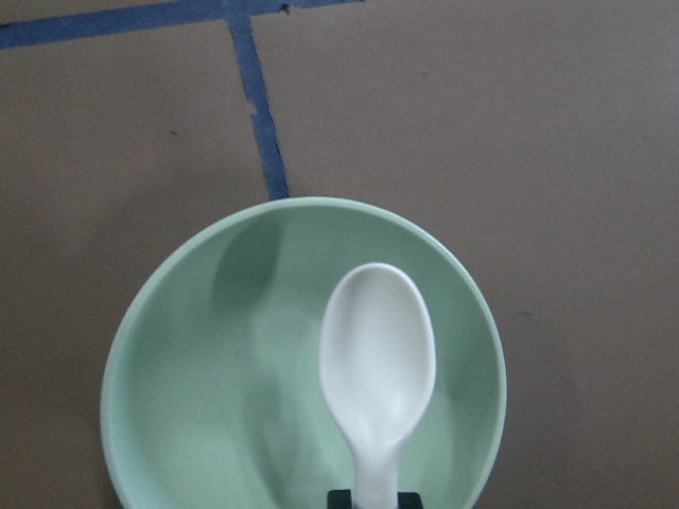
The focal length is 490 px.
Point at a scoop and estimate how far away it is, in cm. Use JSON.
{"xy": [376, 360], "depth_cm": 14.8}
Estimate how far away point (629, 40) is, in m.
0.25
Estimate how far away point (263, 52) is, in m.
0.21
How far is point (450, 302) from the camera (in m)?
0.19
